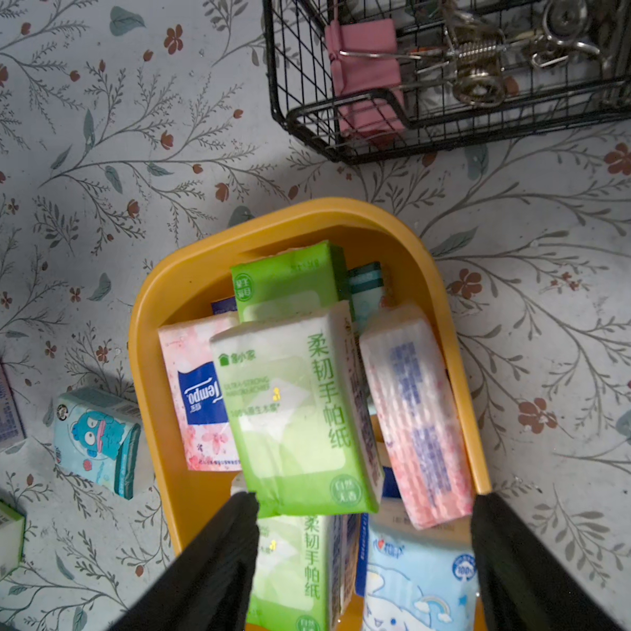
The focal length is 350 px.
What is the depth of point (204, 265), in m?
0.183
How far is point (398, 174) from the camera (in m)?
0.209
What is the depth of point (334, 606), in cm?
17.9
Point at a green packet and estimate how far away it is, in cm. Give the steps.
Pixel: (287, 366)
Opposite edges: (278, 321), (319, 514)
Size in the image = √((319 − 278)² + (514 − 321)²) = 197 px
Actual size ≈ 7.4 cm
Distance = focal length × actual size ÷ size in the image = 350 × 7.4 ÷ 197 = 13.1 cm
